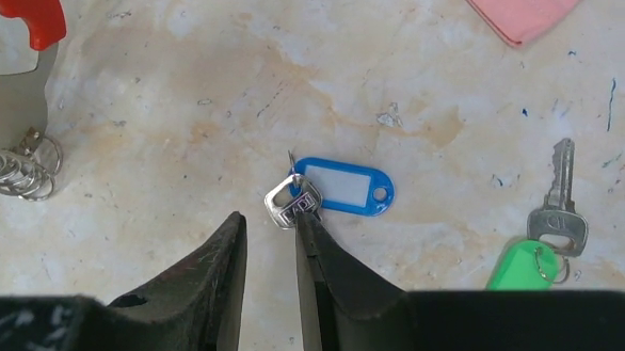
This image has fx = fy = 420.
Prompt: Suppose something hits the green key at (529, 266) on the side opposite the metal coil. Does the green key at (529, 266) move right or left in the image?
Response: left

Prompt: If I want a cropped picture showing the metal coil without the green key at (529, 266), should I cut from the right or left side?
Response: right

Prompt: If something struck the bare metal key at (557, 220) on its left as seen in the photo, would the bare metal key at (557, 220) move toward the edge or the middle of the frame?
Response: the edge

